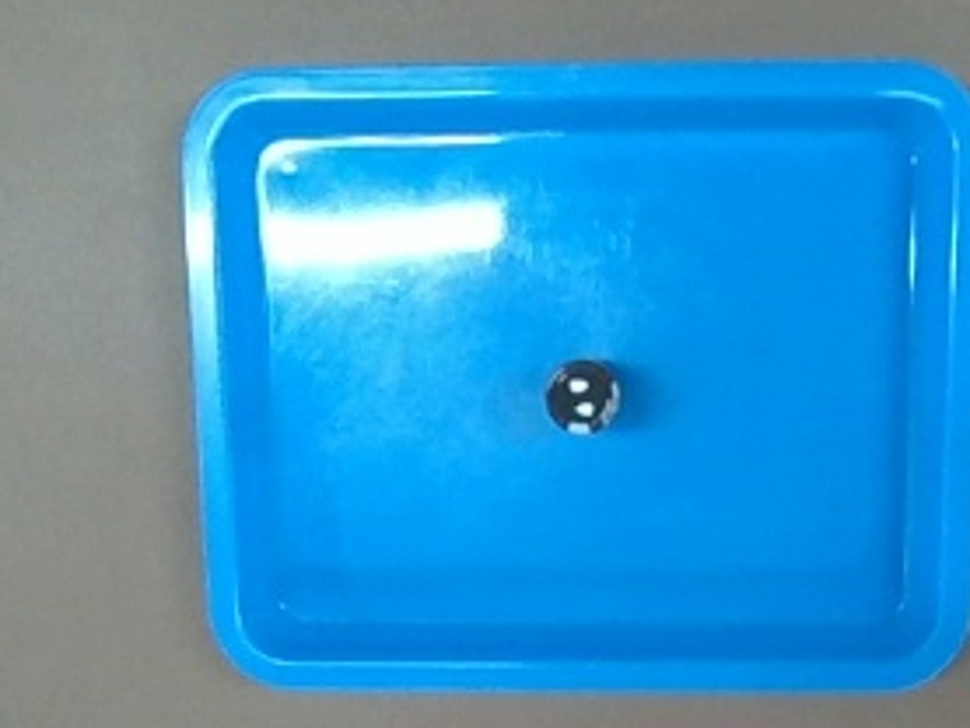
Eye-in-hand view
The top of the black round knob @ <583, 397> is 5.2 cm above the table.
